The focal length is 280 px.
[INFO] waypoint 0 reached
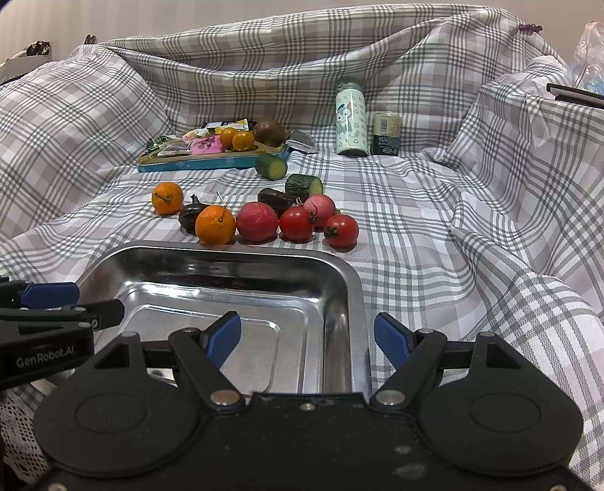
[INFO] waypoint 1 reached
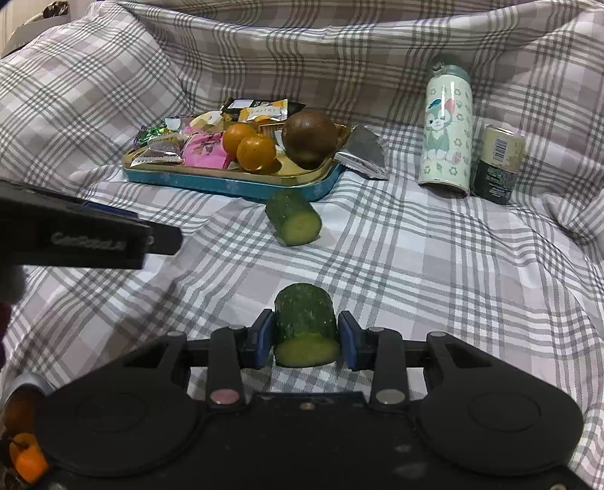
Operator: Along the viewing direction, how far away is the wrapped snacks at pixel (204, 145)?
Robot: 30.2 centimetres.
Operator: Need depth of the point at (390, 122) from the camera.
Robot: 38.4 centimetres.
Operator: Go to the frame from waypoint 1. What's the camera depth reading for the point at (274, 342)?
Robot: 12.2 centimetres.
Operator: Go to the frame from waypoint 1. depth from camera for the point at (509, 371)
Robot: 5.6 centimetres.
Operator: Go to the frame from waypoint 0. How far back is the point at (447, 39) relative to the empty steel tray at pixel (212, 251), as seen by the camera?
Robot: 15.9 centimetres.
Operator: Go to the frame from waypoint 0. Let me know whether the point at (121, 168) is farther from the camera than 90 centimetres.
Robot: No.
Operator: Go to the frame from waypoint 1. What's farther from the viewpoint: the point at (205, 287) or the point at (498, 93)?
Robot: The point at (498, 93).
